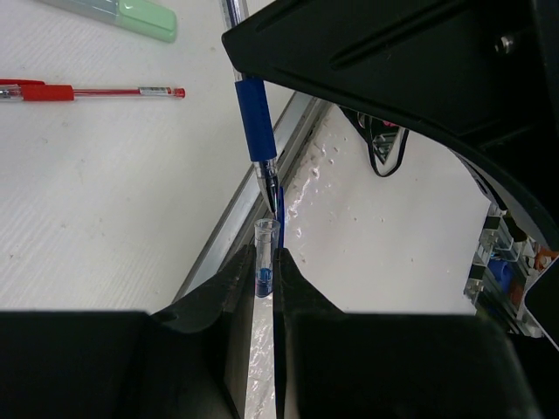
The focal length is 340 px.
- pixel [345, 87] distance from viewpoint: 10.4 cm
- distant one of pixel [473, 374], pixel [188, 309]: Pixel [188, 309]
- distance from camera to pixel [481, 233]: 71.9 cm
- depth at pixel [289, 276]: 10.6 cm
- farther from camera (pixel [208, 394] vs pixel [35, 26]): Pixel [35, 26]
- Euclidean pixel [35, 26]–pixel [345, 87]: 23.1 cm
